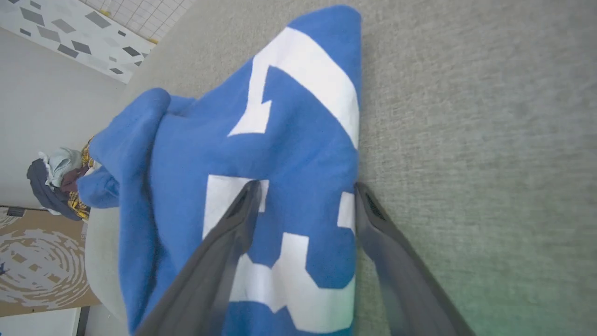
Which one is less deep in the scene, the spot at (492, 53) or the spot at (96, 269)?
the spot at (492, 53)

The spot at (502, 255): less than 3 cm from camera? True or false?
false

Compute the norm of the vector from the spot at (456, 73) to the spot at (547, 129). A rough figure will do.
roughly 3 cm

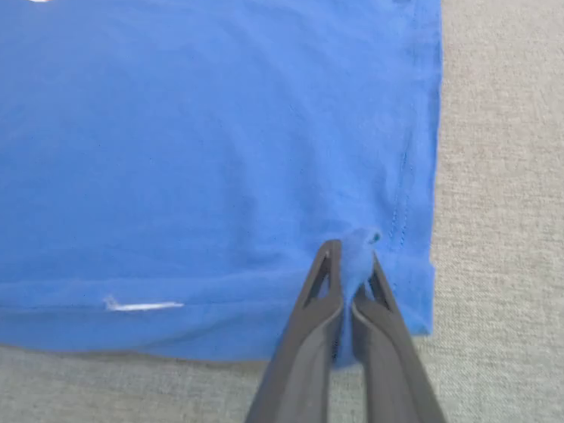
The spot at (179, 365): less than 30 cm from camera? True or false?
true

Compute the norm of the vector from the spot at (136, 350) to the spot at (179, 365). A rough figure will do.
roughly 2 cm

